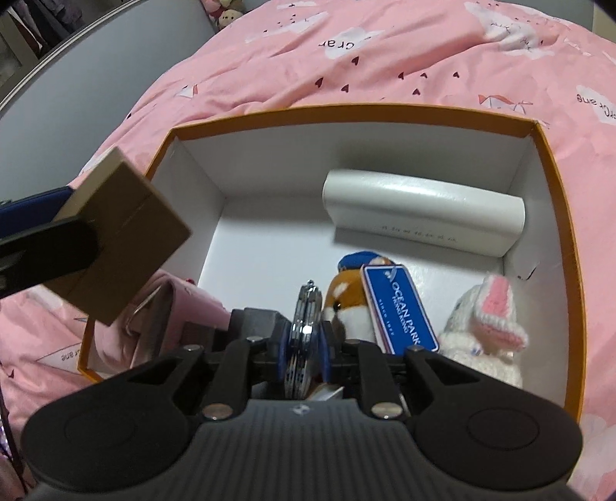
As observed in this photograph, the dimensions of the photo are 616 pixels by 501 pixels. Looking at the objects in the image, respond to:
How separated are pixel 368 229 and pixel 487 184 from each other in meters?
0.114

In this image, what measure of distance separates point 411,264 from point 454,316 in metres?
0.070

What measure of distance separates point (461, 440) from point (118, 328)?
17.9 centimetres

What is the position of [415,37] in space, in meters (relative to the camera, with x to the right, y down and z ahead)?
(0.182, -0.358, 0.338)

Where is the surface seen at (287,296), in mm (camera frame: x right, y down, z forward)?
(-14, 33, 252)

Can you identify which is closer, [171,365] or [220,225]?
[171,365]

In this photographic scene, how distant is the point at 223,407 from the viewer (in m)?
0.057

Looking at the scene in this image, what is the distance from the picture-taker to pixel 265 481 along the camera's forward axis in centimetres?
3.5

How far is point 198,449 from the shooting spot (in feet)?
0.140

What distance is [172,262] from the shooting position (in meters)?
0.250

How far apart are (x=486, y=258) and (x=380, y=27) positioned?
46.4cm

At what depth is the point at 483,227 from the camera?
0.182 m

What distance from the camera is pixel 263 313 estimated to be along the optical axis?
17.2 centimetres

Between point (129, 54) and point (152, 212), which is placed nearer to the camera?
point (152, 212)

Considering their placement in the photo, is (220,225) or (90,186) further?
(220,225)

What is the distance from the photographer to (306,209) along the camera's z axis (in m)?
0.283

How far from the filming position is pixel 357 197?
0.215m
